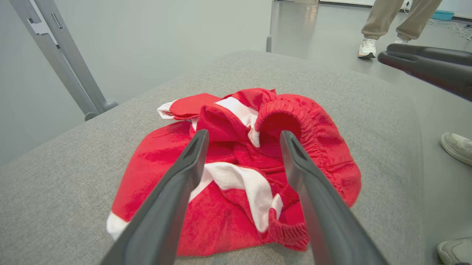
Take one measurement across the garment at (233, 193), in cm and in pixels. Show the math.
True size ≈ 14.1 cm
Edge pixels: (228, 95), (236, 249)
Size in the image = sqrt((236 - 228)^2 + (249 - 95)^2) = 154 px
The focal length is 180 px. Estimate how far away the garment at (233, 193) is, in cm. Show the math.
Depth = focal length * true size / size in the image = 180 * 14.1 / 154 = 16.5 cm
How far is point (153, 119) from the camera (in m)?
0.280
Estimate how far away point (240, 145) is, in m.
0.185
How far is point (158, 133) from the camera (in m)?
0.217
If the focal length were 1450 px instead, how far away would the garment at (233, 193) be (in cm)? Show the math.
Depth = focal length * true size / size in the image = 1450 * 14.1 / 154 = 132.8 cm
